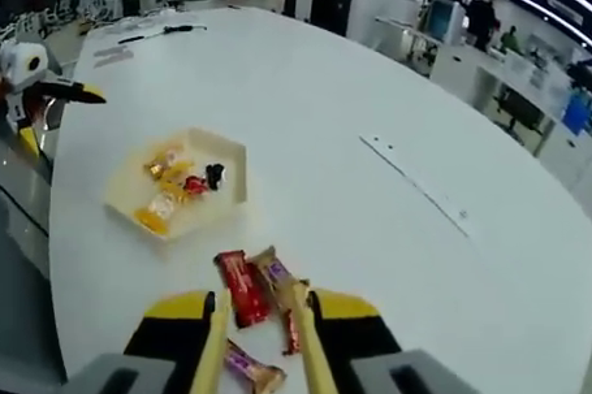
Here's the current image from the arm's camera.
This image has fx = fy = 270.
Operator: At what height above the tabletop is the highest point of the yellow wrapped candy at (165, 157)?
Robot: 3.4 centimeters
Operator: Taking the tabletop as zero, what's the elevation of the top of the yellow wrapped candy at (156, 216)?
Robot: 2.3 centimeters
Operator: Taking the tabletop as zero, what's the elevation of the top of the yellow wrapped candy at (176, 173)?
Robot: 2.9 centimeters
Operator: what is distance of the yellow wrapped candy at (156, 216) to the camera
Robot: 33.1 centimeters
